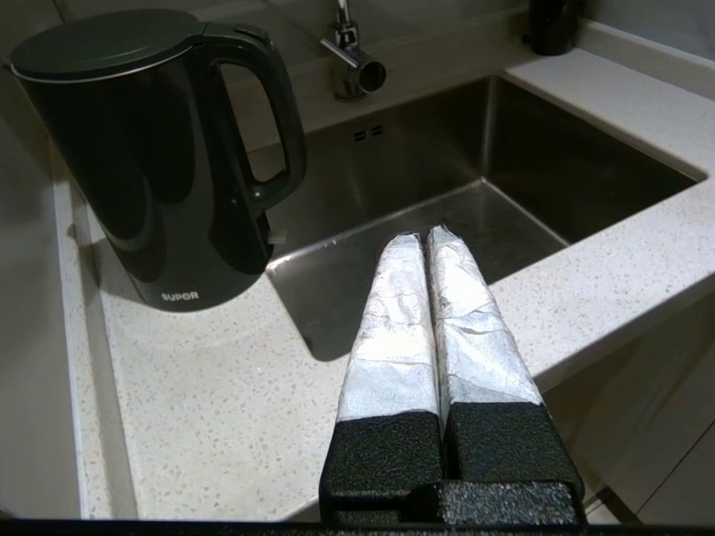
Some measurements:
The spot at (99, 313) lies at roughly 468 millimetres from the camera.
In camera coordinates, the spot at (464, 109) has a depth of 829 millimetres.
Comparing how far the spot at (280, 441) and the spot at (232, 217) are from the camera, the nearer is the spot at (280, 441).
